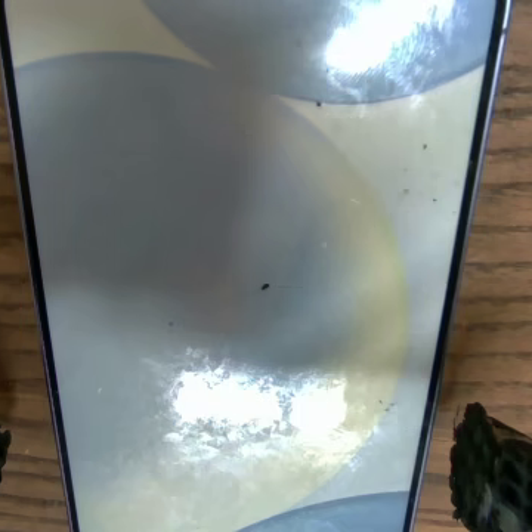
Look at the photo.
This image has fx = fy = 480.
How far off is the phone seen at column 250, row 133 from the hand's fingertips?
5.8 cm
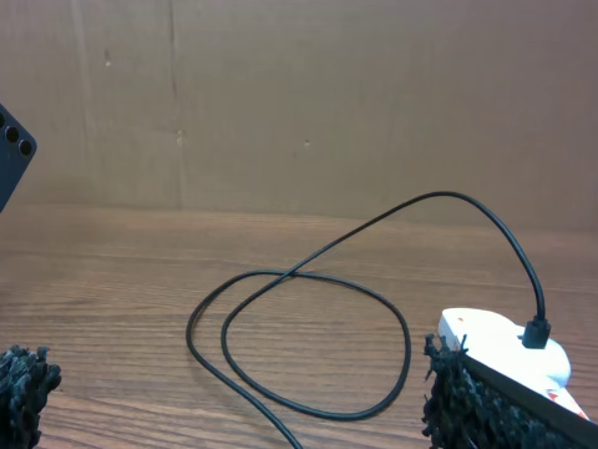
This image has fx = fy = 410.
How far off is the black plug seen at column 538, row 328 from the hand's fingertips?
27.3 cm
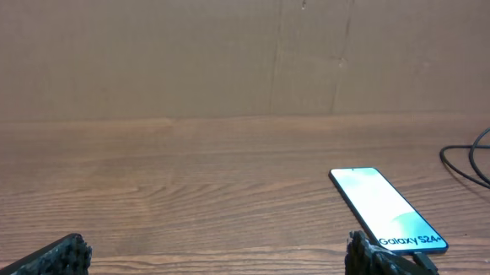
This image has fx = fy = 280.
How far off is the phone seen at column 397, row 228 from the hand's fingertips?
31.0 cm
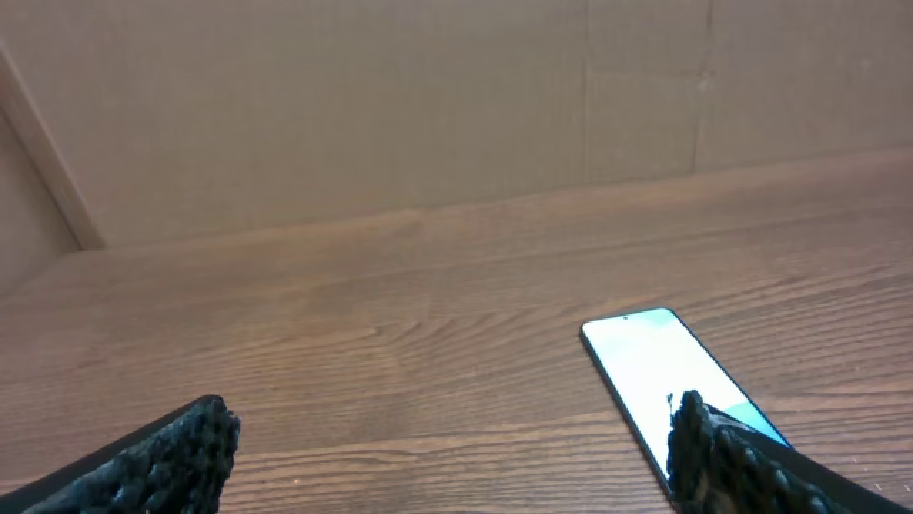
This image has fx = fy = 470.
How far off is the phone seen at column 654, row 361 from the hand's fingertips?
26.3 cm
